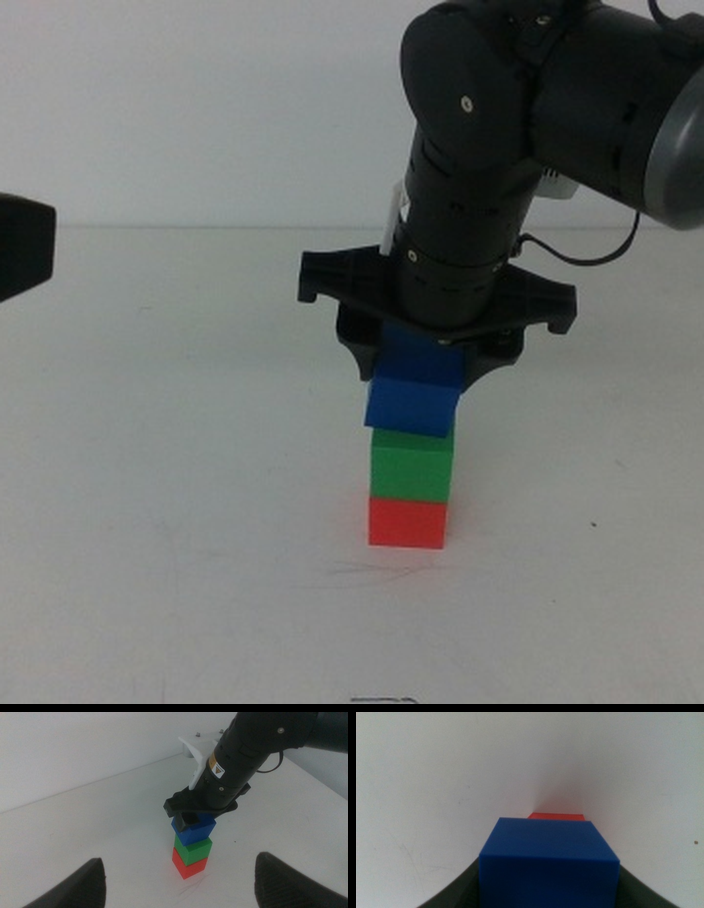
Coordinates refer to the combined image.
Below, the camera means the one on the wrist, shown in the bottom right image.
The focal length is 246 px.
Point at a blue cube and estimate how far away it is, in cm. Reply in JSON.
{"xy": [549, 864], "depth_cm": 9.9}
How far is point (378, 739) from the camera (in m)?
0.237
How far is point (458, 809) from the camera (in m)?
0.237
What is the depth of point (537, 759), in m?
0.225
